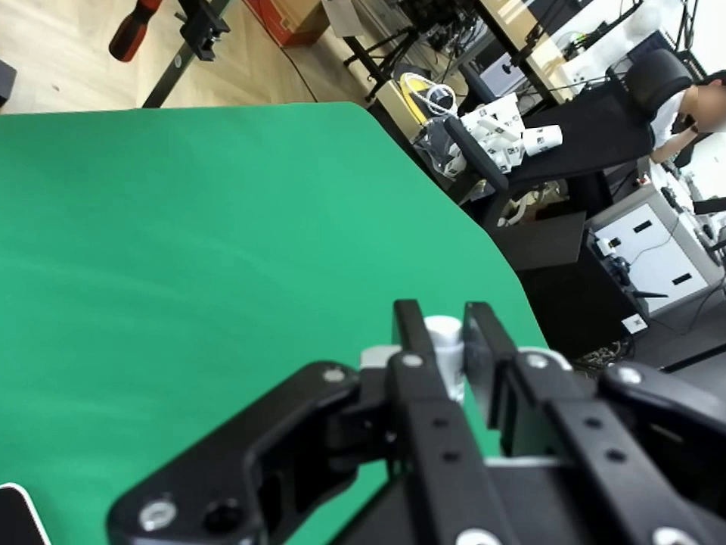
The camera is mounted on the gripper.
How much distance separates the camera from point [557, 497]? (in cm)
Answer:
Around 8.9 centimeters
How much distance separates the camera from point [556, 505]? (in cm)
Answer:
Around 8.8 centimeters
How much distance separates the camera from point [626, 42]? (in cm)
Answer:
Around 233.2 centimeters
How much distance separates the camera from point [349, 188]? (in cm)
Answer:
Around 74.8 centimeters
How much distance separates the camera from point [346, 407]? (in cm)
Answer:
Around 11.5 centimeters
How much distance separates the camera from point [241, 280]? (in cm)
Answer:
Around 51.7 centimeters
